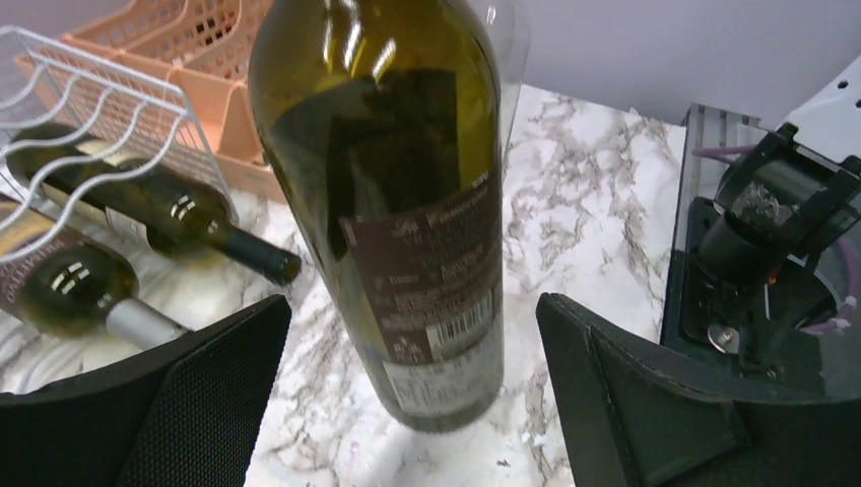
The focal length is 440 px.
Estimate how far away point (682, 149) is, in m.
0.57
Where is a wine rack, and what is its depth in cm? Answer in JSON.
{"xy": [46, 66], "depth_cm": 39.3}
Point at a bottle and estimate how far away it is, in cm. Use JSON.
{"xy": [375, 80], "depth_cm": 10.5}
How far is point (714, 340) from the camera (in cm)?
37.6
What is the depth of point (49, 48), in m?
0.39
